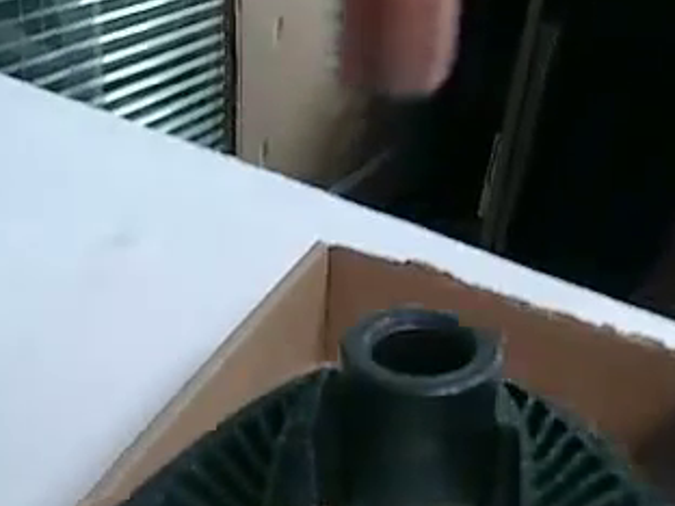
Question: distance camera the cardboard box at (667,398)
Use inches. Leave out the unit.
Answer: 12.8

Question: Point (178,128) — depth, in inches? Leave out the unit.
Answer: 43.9

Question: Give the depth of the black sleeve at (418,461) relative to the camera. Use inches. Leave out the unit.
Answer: 4.8

